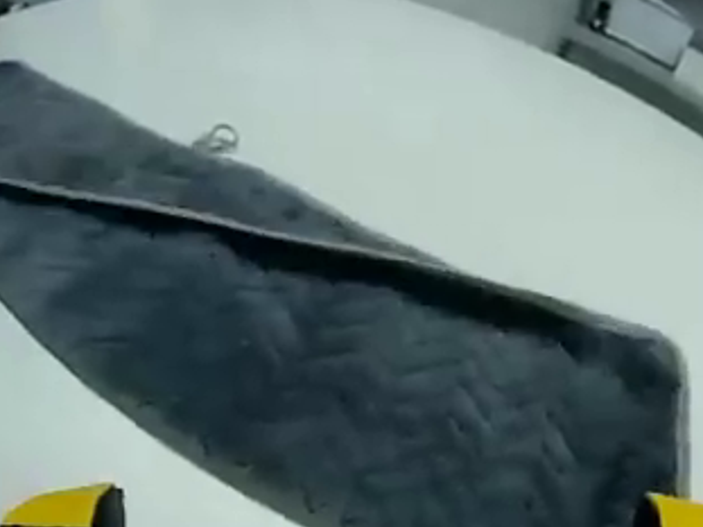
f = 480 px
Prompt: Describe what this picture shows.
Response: A dark grey quilted cloth with a small loop on its edge lies folded on a white surface, with yellow gripper tips at the bottom corners.

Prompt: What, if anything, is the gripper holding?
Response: Nothing

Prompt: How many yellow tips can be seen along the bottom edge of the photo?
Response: Two

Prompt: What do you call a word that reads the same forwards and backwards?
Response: A palindrome

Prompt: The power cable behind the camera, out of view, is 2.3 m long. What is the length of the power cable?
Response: 2.3 m

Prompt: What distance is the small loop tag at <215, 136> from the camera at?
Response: 367 mm

